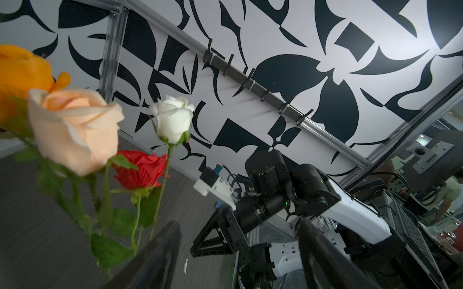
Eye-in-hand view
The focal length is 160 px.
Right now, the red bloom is 19 centimetres from the gripper tips.
